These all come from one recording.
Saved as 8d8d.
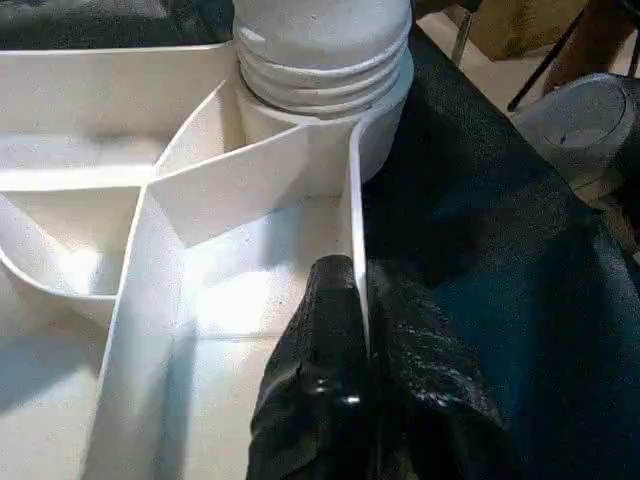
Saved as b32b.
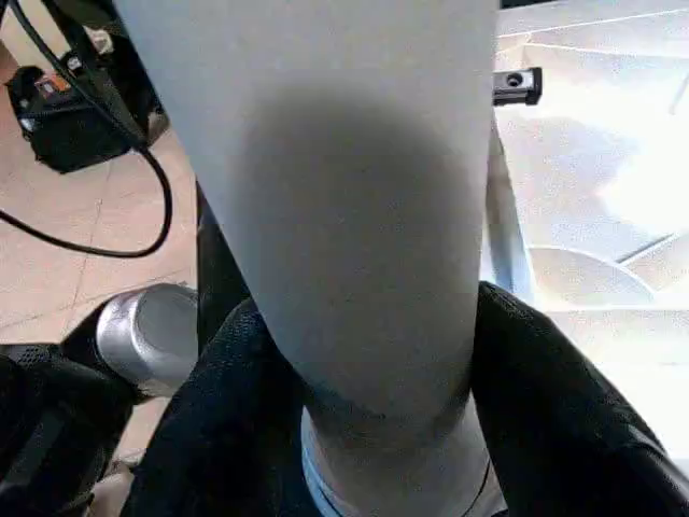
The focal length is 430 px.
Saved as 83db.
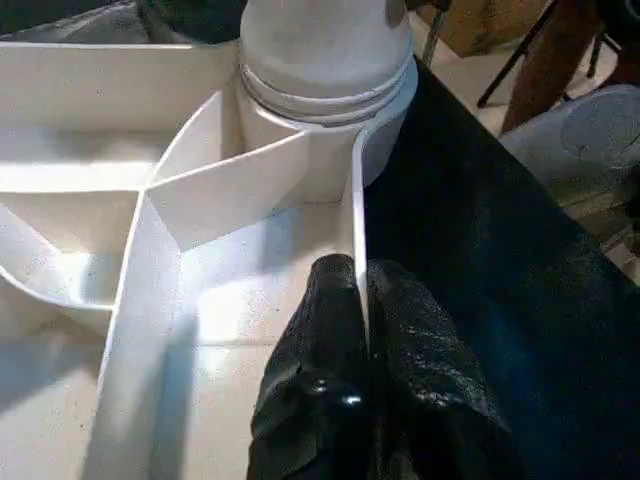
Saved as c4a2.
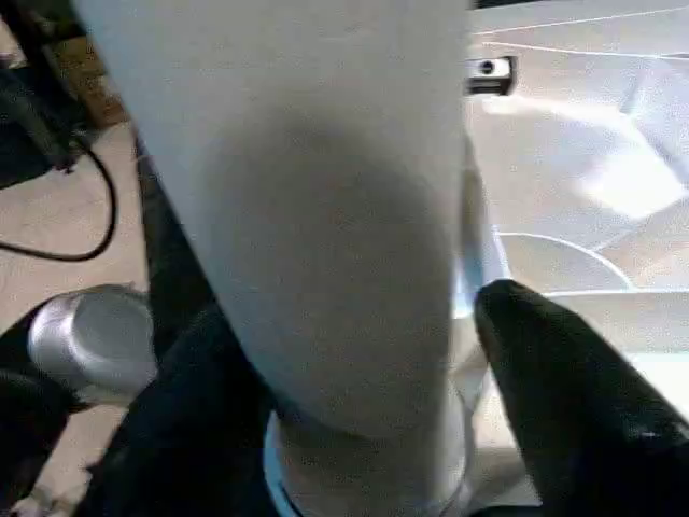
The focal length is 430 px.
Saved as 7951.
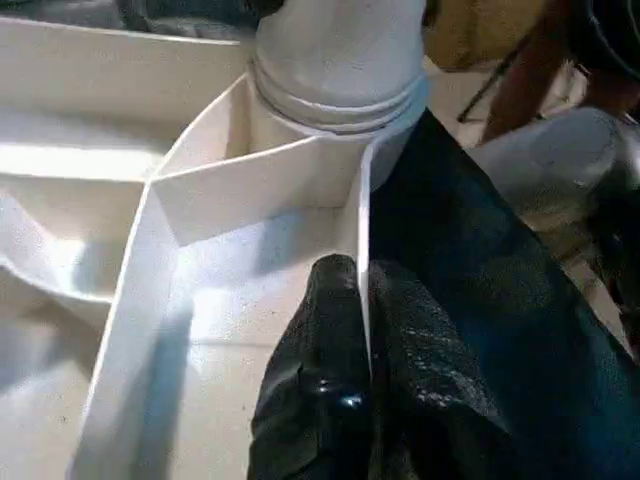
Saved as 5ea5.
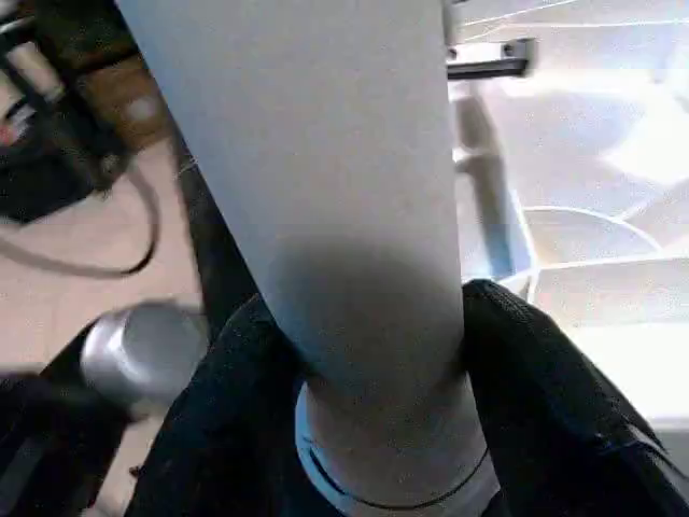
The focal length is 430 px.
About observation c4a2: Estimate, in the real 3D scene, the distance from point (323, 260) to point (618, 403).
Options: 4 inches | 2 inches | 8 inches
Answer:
2 inches
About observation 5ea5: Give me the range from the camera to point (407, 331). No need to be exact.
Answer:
3 inches
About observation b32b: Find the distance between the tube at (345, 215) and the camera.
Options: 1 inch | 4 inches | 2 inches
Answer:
2 inches
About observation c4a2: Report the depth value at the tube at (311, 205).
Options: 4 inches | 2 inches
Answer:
2 inches
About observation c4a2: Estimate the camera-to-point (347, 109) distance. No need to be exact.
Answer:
2 inches
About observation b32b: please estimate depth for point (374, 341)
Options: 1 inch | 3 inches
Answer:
3 inches
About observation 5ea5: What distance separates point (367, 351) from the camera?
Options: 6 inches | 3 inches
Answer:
3 inches
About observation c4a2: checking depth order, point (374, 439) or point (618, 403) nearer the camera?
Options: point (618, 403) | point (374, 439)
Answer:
point (618, 403)
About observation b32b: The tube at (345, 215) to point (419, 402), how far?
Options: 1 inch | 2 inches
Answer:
2 inches
